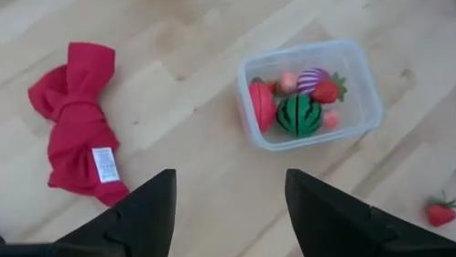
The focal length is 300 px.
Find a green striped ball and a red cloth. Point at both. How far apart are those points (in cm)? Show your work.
Green striped ball: pixel (299, 115), depth ≈ 38.1 cm
Red cloth: pixel (75, 116), depth ≈ 34.5 cm
Difference across the image ≈ 27.3 cm
Depth difference = 38.1 − 34.5 = 3.6 cm
Distance = √(difference across the image² + depth difference²) = √(27.3² + 3.6²) = 27.5 cm
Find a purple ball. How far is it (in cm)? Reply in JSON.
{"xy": [310, 81], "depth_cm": 41.6}
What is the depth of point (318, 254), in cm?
8.2
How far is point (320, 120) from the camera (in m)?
0.389
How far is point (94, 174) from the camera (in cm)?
34.2
